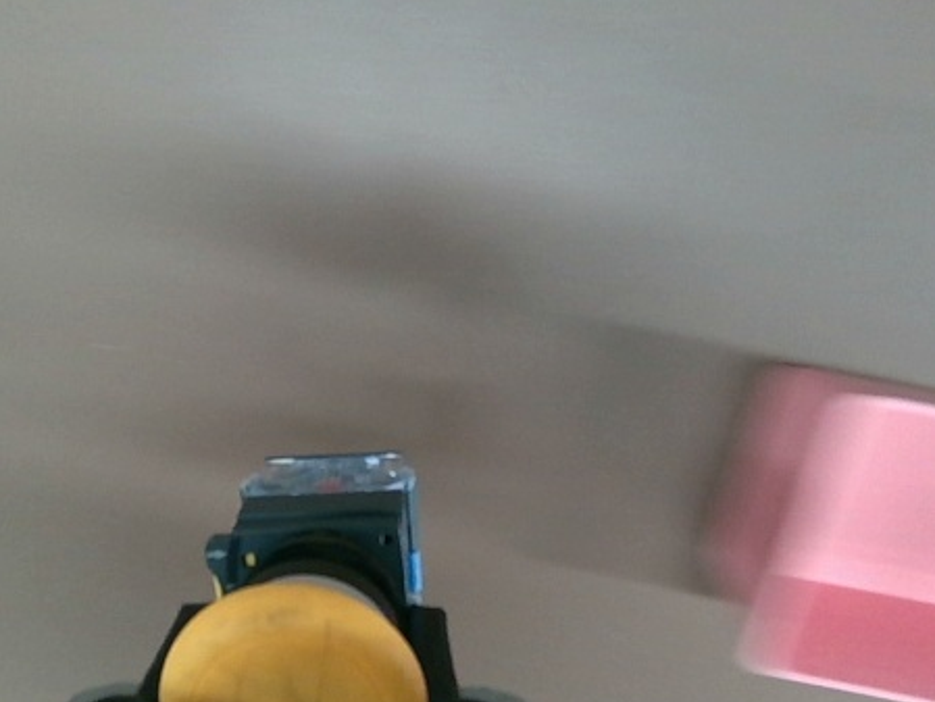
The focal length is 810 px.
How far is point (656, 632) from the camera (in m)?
0.366
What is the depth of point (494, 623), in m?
0.368
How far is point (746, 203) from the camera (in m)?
0.319
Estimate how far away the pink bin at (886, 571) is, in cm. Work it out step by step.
Actual size ≈ 12.3 cm
Edges: (858, 688), (917, 392)
Size in the image = √((917 - 858)² + (688 - 392)²) = 302 px
Depth = focal length × actual size / size in the image = 810 × 12.3 / 302 = 33.0 cm
